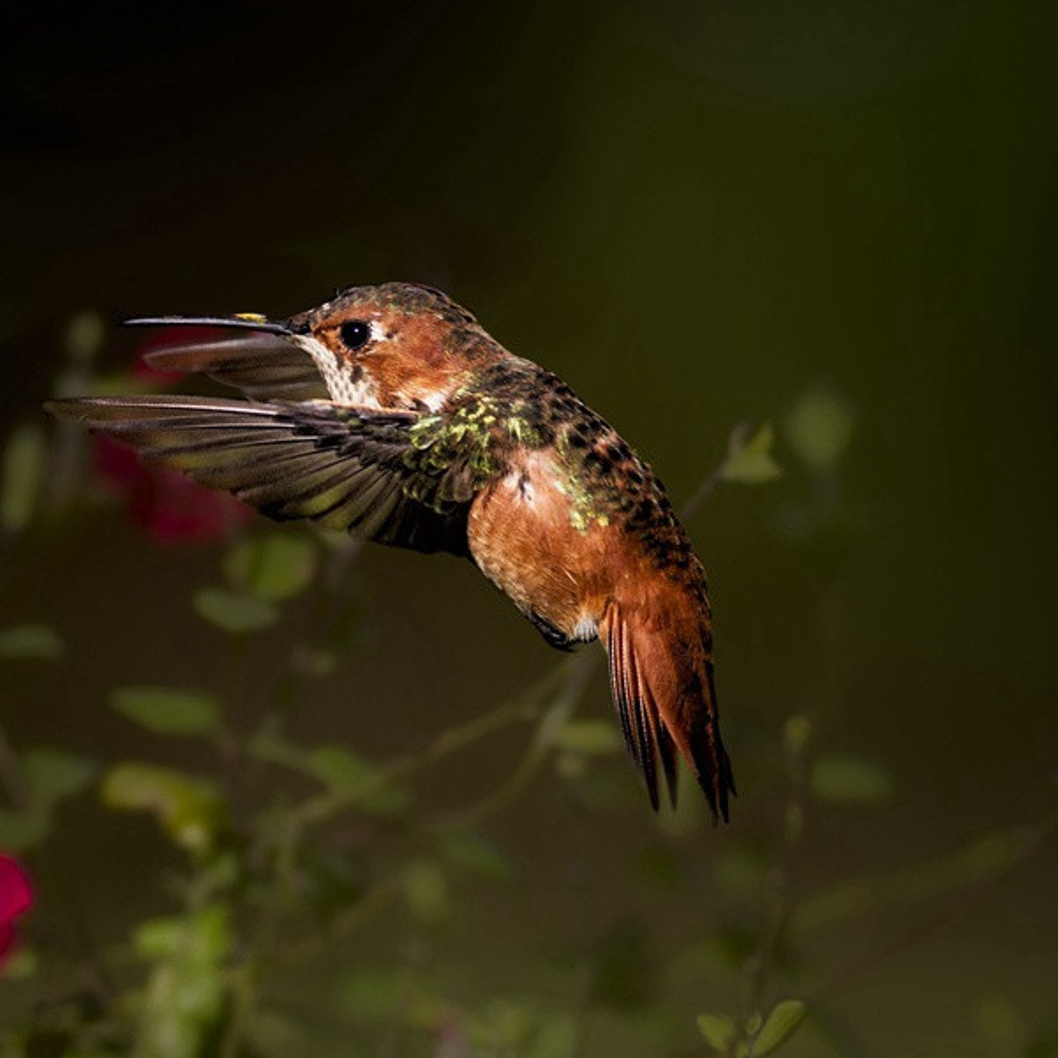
Please tell me the depth of the hovering hummingbird located at (454, 484) as seen from the camera.
The depth is 240 millimetres.
